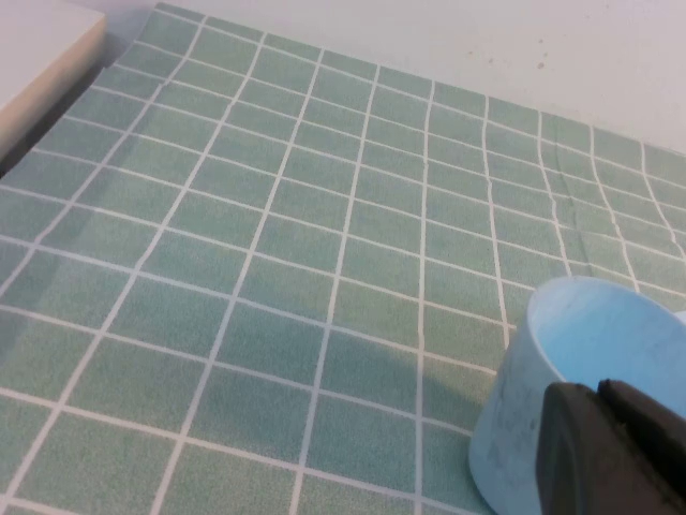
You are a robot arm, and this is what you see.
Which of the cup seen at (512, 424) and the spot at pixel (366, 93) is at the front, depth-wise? The cup seen at (512, 424)
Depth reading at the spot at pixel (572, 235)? 45.6cm
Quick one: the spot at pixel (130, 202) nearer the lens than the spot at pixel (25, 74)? Yes
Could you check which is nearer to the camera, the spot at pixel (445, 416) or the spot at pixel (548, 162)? The spot at pixel (445, 416)
